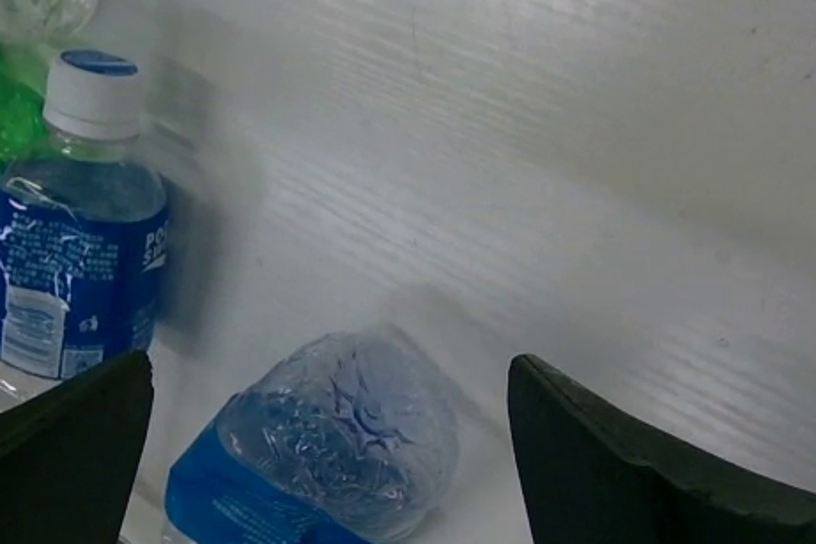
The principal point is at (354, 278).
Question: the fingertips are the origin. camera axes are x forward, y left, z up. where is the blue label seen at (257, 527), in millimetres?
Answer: 107, 30, -73

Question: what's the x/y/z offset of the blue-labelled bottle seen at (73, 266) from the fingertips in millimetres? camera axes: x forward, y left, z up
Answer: 86, 89, 23

